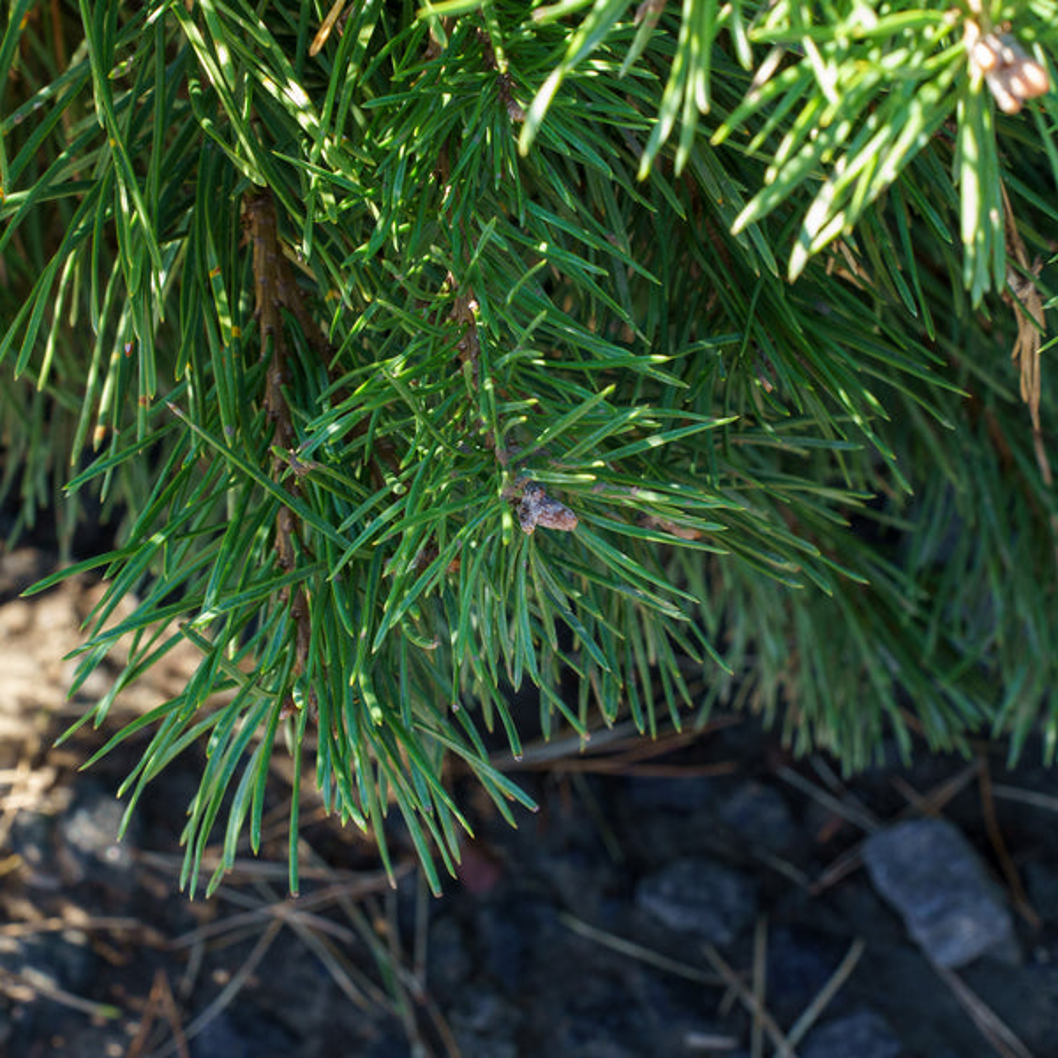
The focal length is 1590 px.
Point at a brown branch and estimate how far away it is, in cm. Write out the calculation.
Position in the image: (274, 388)
Edges: (267, 191), (288, 709)
Apparent size = sqrt((288 - 267)**2 + (709 - 191)**2) = 518 px
Real size ~ 13.0 cm
Distance from the camera = focal length * real size / apparent size = 1590 * 13.0 / 518 = 39.9 cm
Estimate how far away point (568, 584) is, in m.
0.380
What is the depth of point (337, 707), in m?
0.376
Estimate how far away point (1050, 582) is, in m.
0.533
